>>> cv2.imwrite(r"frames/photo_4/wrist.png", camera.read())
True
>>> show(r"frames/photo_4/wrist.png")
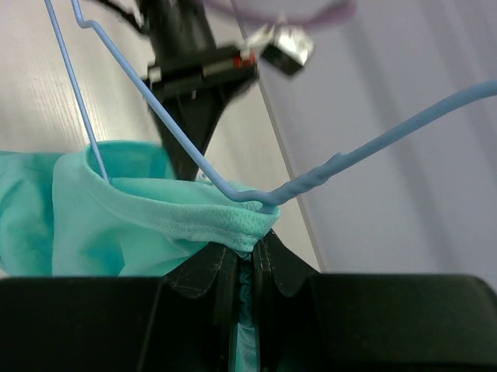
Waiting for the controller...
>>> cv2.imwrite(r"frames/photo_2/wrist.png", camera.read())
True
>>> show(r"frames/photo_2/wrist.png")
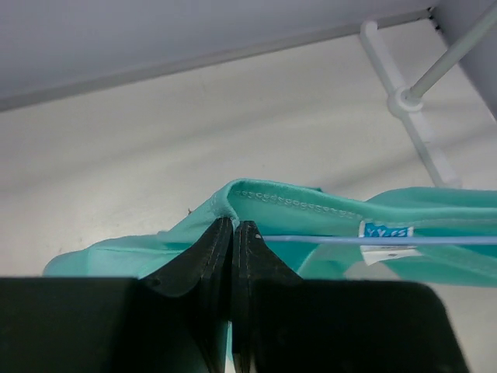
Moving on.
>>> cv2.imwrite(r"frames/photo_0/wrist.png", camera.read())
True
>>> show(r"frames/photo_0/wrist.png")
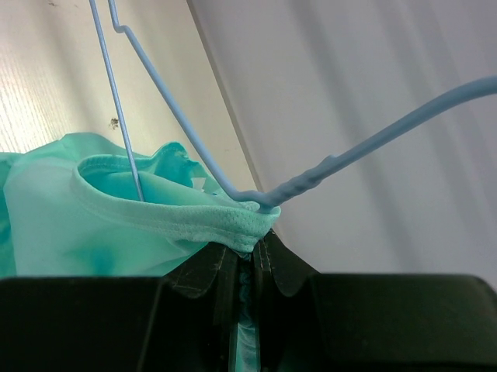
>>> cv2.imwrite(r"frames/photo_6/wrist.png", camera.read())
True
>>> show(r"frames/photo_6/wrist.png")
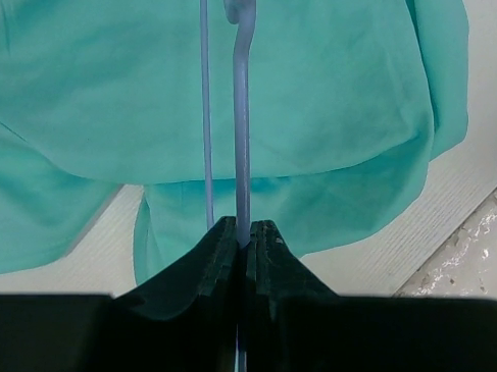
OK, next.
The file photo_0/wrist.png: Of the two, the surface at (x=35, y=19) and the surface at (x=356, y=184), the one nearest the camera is the surface at (x=35, y=19).
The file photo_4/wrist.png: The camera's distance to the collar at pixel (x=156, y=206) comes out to 14.4 centimetres.
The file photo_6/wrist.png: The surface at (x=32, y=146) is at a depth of 24.0 centimetres.
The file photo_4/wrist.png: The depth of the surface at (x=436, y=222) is 52.2 centimetres.
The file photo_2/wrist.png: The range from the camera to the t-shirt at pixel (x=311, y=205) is 15.8 centimetres.
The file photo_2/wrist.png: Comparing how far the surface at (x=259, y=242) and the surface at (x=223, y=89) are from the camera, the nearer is the surface at (x=259, y=242).
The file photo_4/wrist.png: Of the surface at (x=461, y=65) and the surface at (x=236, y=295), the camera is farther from the surface at (x=461, y=65).
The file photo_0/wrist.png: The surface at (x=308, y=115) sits 59.6 centimetres from the camera.
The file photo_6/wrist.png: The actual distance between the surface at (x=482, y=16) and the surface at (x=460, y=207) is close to 16.6 centimetres.
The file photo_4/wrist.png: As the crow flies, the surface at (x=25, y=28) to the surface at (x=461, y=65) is 62.8 centimetres.
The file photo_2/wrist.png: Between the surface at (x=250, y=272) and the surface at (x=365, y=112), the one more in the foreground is the surface at (x=250, y=272).
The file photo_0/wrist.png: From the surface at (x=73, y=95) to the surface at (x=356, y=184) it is 49.5 centimetres.
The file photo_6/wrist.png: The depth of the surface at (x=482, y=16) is 33.0 centimetres.
